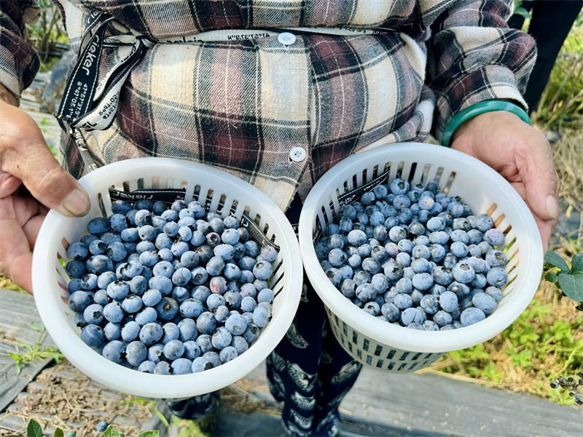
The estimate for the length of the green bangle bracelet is 7.0 cm.
